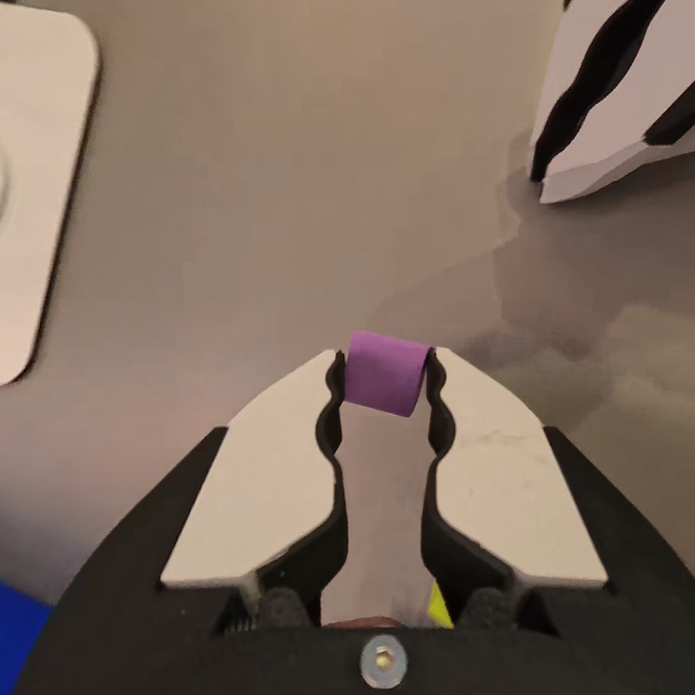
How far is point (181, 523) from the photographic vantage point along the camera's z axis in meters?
0.07

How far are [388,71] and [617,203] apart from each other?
13.3 centimetres

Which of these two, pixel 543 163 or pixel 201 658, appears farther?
pixel 543 163

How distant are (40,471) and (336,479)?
10.67 inches

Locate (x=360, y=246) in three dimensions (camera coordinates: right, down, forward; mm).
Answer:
(9, -51, 214)

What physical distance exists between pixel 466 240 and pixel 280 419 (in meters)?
0.15

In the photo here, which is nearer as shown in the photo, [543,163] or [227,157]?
[543,163]

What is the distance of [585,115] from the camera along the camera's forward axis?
14.8cm

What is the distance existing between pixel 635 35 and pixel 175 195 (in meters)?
0.23

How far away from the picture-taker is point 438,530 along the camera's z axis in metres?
0.07

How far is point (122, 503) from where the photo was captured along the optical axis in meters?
0.24

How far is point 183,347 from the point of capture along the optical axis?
24.0cm

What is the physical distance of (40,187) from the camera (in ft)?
0.89

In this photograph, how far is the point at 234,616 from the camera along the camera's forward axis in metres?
0.06

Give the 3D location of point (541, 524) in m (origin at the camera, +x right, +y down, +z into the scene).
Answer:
(0.035, 0.032, 0.064)

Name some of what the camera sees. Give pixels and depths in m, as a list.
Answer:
- purple foam cube (385,373): 0.130 m
- grey table (273,171): 0.232 m
- white rounded board (4,191): 0.276 m

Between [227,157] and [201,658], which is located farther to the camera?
[227,157]

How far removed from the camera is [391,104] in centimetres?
21.6
